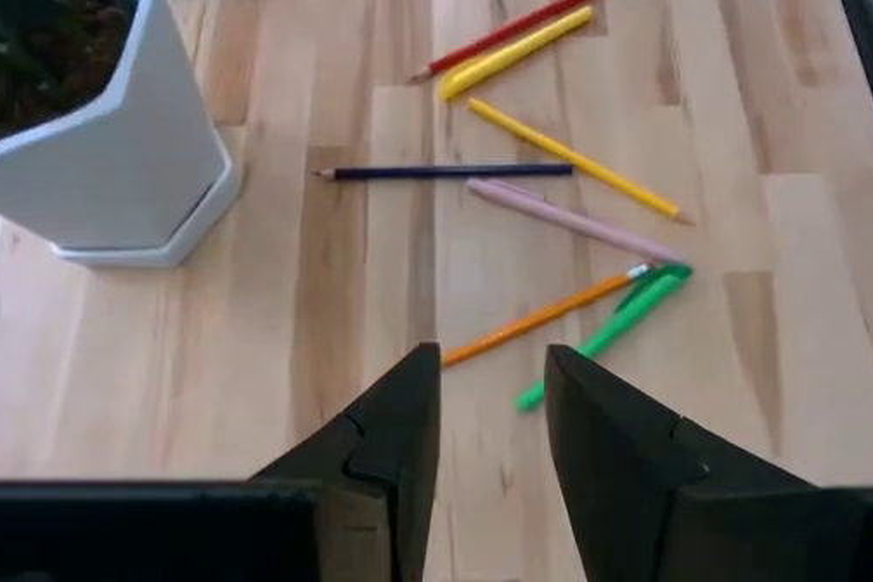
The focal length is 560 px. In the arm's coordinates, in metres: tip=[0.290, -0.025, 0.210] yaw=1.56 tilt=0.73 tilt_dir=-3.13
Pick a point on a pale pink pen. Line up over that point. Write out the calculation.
Pale pink pen: at (503, 193)
Going straight down, the gripper lands at: (478, 455)
Offset right in the image ≈ 0.020 m
Offset up in the image ≈ 0.166 m
Image right, in the arm's axes = (cos(yaw), sin(yaw)) = (cos(1.56), sin(1.56)) = (0.011, 1.000)
Image up, in the arm's axes = (-sin(yaw), cos(yaw)) = (-1.000, 0.011)
Move = offset right * image right + offset up * image up = 0.020 * (0.011, 1.000) + 0.166 * (-1.000, 0.011) = (-0.166, 0.022) m
Goal = tip + move = (0.290, -0.025) + (-0.166, 0.022) = (0.124, -0.003) m
Length of the move = sqrt((-0.166)^2 + 0.022^2) = 0.167 m
Lined up before the move (within 0.02 m)? 0.167 >= 0.02, so no
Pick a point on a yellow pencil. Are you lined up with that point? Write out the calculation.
Yellow pencil: at (475, 71)
Going straight down, the gripper lands at: (478, 455)
Offset right in the image ≈ 0.004 m
Offset up in the image ≈ 0.260 m
Image right, in the arm's axes = (cos(yaw), sin(yaw)) = (cos(1.56), sin(1.56)) = (0.011, 1.000)
Image up, in the arm's axes = (-sin(yaw), cos(yaw)) = (-1.000, 0.011)
Move = offset right * image right + offset up * image up = 0.004 * (0.011, 1.000) + 0.260 * (-1.000, 0.011) = (-0.260, 0.007) m
Goal = tip + move = (0.290, -0.025) + (-0.260, 0.007) = (0.030, -0.018) m
Length of the move = sqrt((-0.260)^2 + 0.007^2) = 0.260 m
Lined up (within 0.02 m)? 0.260 >= 0.02, so no
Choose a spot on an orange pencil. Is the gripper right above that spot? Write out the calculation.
Orange pencil: at (537, 319)
Going straight down, the gripper lands at: (478, 455)
Offset right in the image ≈ 0.038 m
Offset up in the image ≈ 0.079 m
Image right, in the arm's axes = (cos(yaw), sin(yaw)) = (cos(1.56), sin(1.56)) = (0.011, 1.000)
Image up, in the arm's axes = (-sin(yaw), cos(yaw)) = (-1.000, 0.011)
Move = offset right * image right + offset up * image up = 0.038 * (0.011, 1.000) + 0.079 * (-1.000, 0.011) = (-0.079, 0.039) m
Goal = tip + move = (0.290, -0.025) + (-0.079, 0.039) = (0.211, 0.014) m
Length of the move = sqrt((-0.079)^2 + 0.039^2) = 0.088 m
Lined up (within 0.02 m)? 0.088 >= 0.02, so no
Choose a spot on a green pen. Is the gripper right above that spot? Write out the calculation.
Green pen: at (667, 278)
Going straight down, the gripper lands at: (478, 455)
Offset right in the image ≈ 0.120 m
Offset up in the image ≈ 0.102 m
Image right, in the arm's axes = (cos(yaw), sin(yaw)) = (cos(1.56), sin(1.56)) = (0.011, 1.000)
Image up, in the arm's axes = (-sin(yaw), cos(yaw)) = (-1.000, 0.011)
Move = offset right * image right + offset up * image up = 0.120 * (0.011, 1.000) + 0.102 * (-1.000, 0.011) = (-0.101, 0.121) m
Goal = tip + move = (0.290, -0.025) + (-0.101, 0.121) = (0.189, 0.096) m
Length of the move = sqrt((-0.101)^2 + 0.121^2) = 0.158 m
Lined up (within 0.02 m)? 0.158 >= 0.02, so no
